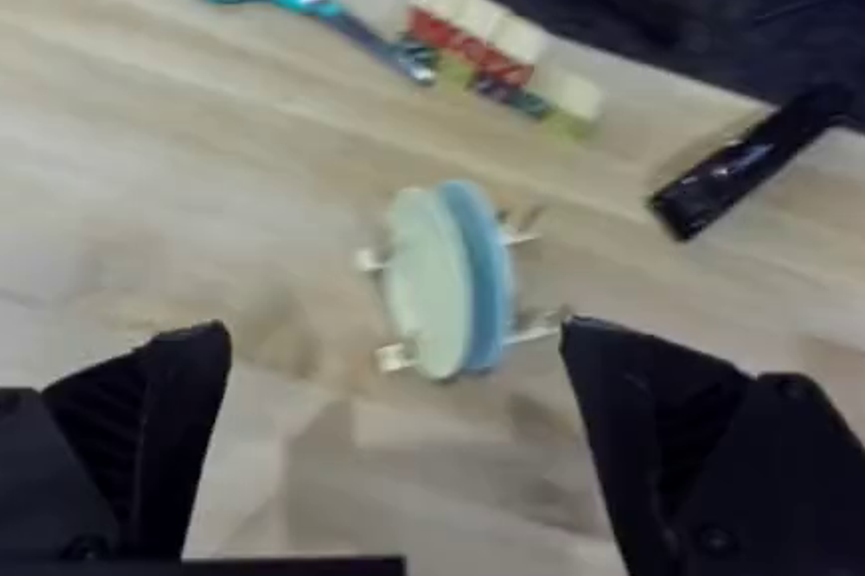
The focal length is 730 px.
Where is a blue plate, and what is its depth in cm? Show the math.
Pixel: (465, 198)
Opposite edges: (468, 183), (495, 366)
Apparent span = sqrt((495 - 468)**2 + (366 - 183)**2) = 185 px
Real span ~ 10.5 cm
Depth = focal length * real span / apparent span = 730 * 10.5 / 185 = 41.4 cm
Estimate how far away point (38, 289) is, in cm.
46.7
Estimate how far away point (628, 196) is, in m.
0.54
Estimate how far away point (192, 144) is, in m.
0.51
